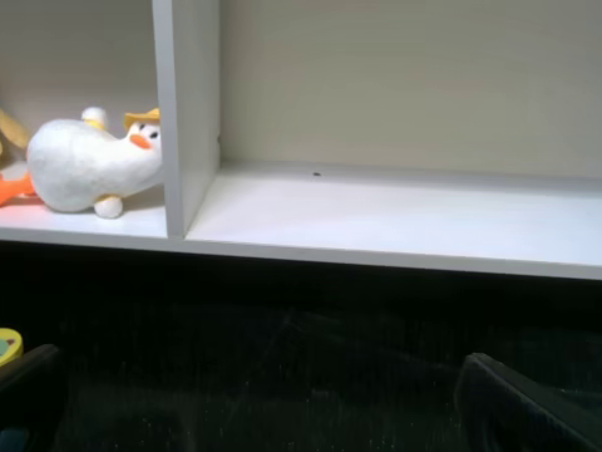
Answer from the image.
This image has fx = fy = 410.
[request] Does the point at (260, 188) appear closer to the camera than the divider wall at (186, 114) in this picture? Write 1 for yes and 0 for no.
[reply] 0
[request] As seen in the photo, which lies farther from the camera: the point at (299, 376) or the point at (538, 103)? Reply in plain English.
[reply] The point at (538, 103) is more distant.
[request] camera-to-point at (565, 286) minus camera-to-point at (162, 383)? Reply in plain English.
[reply] 13.8 cm, approximately.
[request] I'd like the distance from the camera to the point at (343, 63). Reply in plain English.
[reply] The depth is 40.8 cm.
[request] depth of the point at (314, 414)
Reply in plain English.
[reply] Its depth is about 28.1 cm.
[request] How much distance lies between the divider wall at (186, 114) and the point at (260, 188), point to point? Reply in plain English.
[reply] I'd say 12.1 cm.
